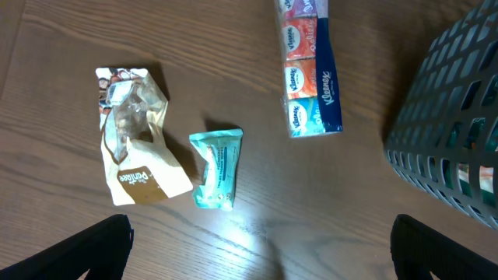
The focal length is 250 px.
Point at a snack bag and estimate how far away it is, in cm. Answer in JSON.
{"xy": [145, 176], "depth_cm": 37.8}
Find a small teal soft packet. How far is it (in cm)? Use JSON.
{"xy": [216, 144], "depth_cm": 36.9}
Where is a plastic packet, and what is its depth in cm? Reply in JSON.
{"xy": [312, 106], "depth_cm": 34.5}
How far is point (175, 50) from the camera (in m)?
0.419
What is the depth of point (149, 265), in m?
0.431
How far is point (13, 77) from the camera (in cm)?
44.2
